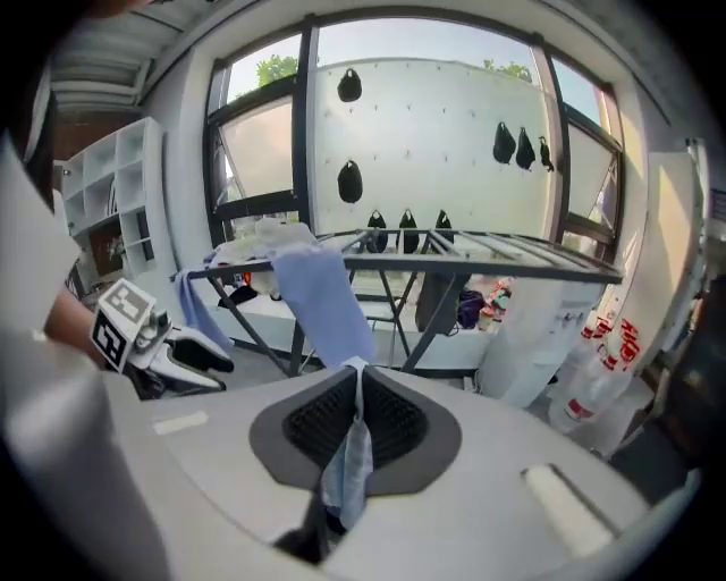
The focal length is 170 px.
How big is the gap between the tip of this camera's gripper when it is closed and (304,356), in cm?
115.7

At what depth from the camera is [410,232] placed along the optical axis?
61.1cm

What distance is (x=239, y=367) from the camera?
3.446 ft

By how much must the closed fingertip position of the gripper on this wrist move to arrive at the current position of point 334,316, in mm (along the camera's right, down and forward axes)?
(-41, -2, 164)

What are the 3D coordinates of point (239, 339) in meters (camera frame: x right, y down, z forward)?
(-0.996, 0.446, 1.174)

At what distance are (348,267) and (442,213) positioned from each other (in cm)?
93.1

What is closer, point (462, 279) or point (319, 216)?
point (462, 279)

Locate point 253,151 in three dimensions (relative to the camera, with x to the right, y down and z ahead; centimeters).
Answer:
(-86.0, -103.8, 100.3)

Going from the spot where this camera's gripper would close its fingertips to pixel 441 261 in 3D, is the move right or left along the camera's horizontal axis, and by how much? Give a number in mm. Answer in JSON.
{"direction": "right", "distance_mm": 112}

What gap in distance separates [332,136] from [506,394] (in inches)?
67.54

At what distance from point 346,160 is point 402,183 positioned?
1.184ft

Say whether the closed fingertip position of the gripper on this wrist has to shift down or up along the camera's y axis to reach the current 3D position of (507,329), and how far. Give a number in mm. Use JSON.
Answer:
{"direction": "down", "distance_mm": 173}

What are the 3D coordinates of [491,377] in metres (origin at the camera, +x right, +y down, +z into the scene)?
(0.712, 0.518, 0.758)

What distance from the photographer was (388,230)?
2.061ft

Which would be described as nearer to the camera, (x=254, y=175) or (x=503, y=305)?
(x=503, y=305)

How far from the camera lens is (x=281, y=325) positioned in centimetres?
102.1

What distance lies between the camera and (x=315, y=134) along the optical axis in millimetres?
849

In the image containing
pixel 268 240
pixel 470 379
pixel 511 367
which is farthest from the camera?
pixel 470 379

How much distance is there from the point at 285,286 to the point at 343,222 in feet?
2.931

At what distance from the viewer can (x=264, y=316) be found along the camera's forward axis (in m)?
1.021

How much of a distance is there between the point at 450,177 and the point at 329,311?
1042 millimetres

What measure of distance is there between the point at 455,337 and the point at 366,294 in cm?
62.1

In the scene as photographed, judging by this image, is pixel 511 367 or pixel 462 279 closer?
pixel 462 279

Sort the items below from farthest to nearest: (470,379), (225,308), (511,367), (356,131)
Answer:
(225,308) → (470,379) → (356,131) → (511,367)

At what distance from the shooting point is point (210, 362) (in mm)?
196

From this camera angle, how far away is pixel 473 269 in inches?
8.33

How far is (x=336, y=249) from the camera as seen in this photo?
247 mm
